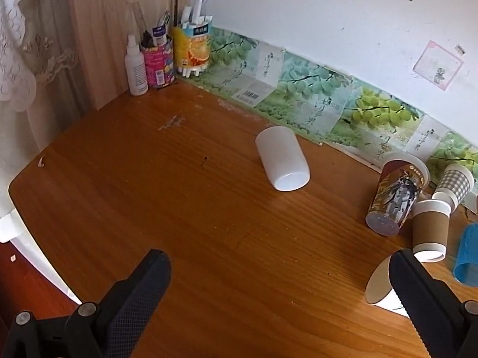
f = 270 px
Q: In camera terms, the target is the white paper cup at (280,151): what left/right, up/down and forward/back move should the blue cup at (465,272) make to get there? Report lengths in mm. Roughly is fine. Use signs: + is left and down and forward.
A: 317, -200, 28
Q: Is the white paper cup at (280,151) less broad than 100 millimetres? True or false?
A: true
